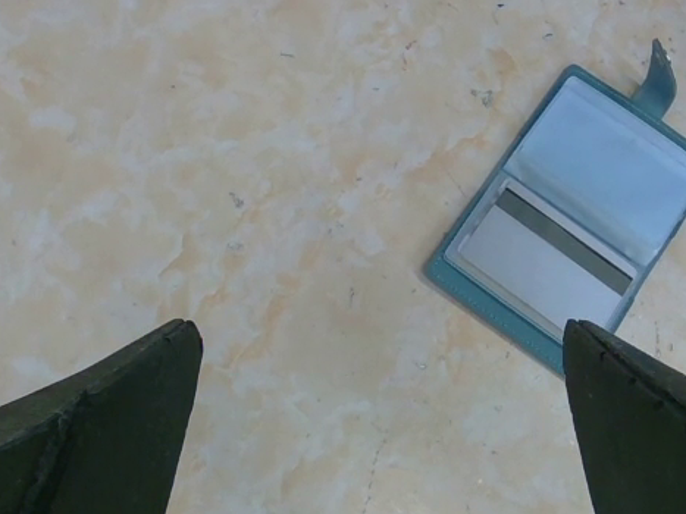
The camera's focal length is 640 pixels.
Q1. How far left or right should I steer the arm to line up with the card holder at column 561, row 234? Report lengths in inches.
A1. right 3.9 inches

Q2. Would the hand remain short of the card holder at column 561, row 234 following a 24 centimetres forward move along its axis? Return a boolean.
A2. false

